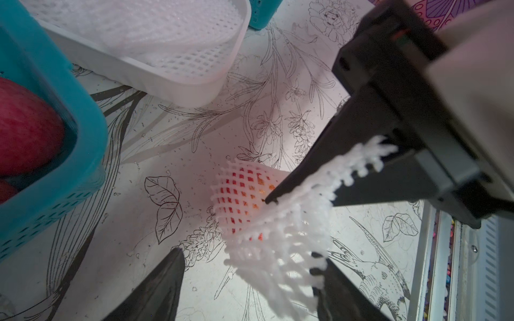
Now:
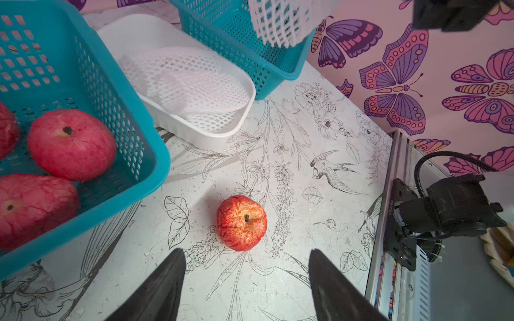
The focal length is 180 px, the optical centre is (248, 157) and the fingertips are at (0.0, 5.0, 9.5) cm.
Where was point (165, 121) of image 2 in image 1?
[123, 72]
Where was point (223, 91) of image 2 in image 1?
[198, 9]
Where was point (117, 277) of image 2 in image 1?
[95, 288]
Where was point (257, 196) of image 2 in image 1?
[269, 161]
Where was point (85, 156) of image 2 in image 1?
out of view
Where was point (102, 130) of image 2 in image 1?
[13, 95]
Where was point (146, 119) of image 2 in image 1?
[51, 60]
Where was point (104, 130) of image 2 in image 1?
[18, 95]
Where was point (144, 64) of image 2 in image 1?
out of view
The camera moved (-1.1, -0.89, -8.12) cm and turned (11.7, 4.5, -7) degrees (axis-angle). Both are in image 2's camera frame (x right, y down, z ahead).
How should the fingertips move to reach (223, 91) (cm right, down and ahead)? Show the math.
In image 1: (198, 9)
Lens distortion: small
Without the rotation = (198, 9) rotated by (-11.7, -4.5, 7) degrees = (205, 55)
Shift in y = 55 - 91 = -36 px
Pixels from centre = 55 - 157 = -102 px
Depth = (focal length · move down - pixels from centre · move ahead) / shift = (180 · (-0.89) - (-102) · (-8.12)) / (-36) = (-160.2 - 828.24) / (-36) = -988.44 / (-36) = 27.5 cm
Right of the camera ≈ -3.7 cm
Down from the camera ≈ -9.4 cm
From the fingertips = (right, down, depth) - fingertips = (-3.7, -9.4, 27.5) - (0.0, 5.0, 9.5) = (-3.7, -14.4, 18.0) cm
If I closed now, would that point be between the fingertips? no
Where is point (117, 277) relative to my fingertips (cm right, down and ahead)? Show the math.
In image 1: (95, 288)
Lens distortion: small
Without the rotation = (95, 288) rotated by (-11.7, -4.5, 7) degrees = (11, 343)
Shift in x = 11 - 117 = -106 px
Pixels from centre = 11 - 248 = -237 px
Depth = (focal length · move right - pixels from centre · move ahead) / shift = (180 · (-1.1) - (-237) · (-8.12)) / (-106) = (-198 - 1924.44) / (-106) = -2122.44 / (-106) = 20.0 cm
Right of the camera ≈ -14.6 cm
Down from the camera ≈ 12.6 cm
From the fingertips = (right, down, depth) - fingertips = (-14.6, 12.6, 20.0) - (0.0, 5.0, 9.5) = (-14.6, 7.6, 10.5) cm
If I closed now, would that point be between the fingertips? no
